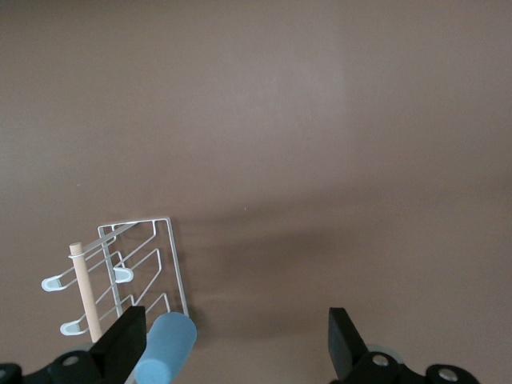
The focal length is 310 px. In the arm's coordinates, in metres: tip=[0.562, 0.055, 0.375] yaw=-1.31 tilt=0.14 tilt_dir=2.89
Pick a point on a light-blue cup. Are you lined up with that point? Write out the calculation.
Light-blue cup: at (173, 332)
Spot straight below the gripper: (267, 186)
Gap right in the image ≈ -0.132 m
Gap up in the image ≈ -0.186 m
Image right, in the arm's axes = (cos(yaw), sin(yaw)) = (cos(-1.31), sin(-1.31)) = (0.258, -0.966)
Image up, in the arm's axes = (-sin(yaw), cos(yaw)) = (0.966, 0.258)
Move = gap right · image right + gap up · image up = -0.132 · (0.258, -0.966) + (-0.186) · (0.966, 0.258) = (-0.214, 0.080) m
Target = tip + move = (0.562, 0.055) + (-0.214, 0.080) = (0.348, 0.135) m
Length of the move = √((-0.214)² + 0.080²) = 0.228 m
Lined up (within 0.02 m)? 0.228 ≥ 0.02, so no
